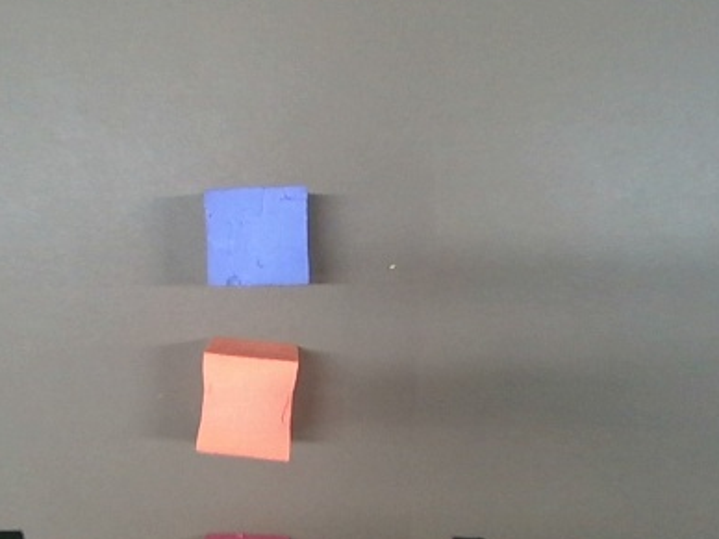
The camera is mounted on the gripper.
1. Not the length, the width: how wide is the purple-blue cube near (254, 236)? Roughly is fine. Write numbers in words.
six centimetres
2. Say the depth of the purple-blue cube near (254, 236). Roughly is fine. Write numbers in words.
forty-three centimetres
